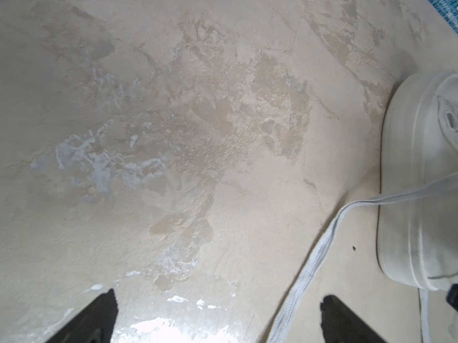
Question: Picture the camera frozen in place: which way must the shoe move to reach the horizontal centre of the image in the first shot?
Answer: left

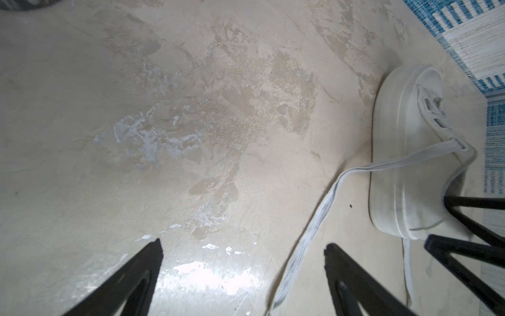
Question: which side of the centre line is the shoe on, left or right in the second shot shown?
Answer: right

